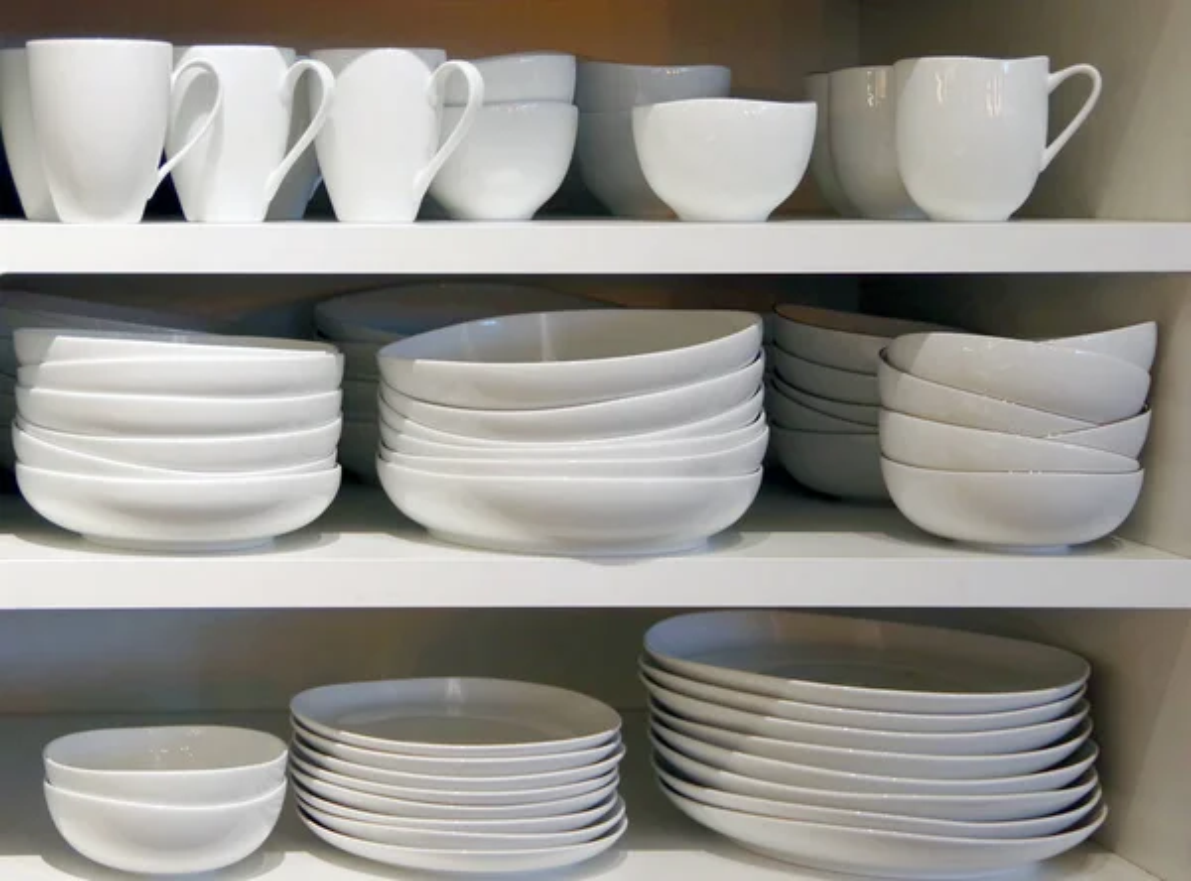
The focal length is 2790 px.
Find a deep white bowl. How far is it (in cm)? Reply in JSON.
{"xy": [1013, 504], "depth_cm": 163.9}
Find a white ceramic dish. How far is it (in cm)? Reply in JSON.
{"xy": [864, 663], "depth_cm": 186.4}
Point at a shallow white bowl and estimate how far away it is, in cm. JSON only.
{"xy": [572, 512], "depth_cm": 161.9}
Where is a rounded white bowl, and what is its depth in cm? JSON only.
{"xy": [570, 358], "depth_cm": 175.6}
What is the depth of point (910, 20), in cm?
193.3
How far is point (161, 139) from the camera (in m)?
1.59
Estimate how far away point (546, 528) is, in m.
1.63
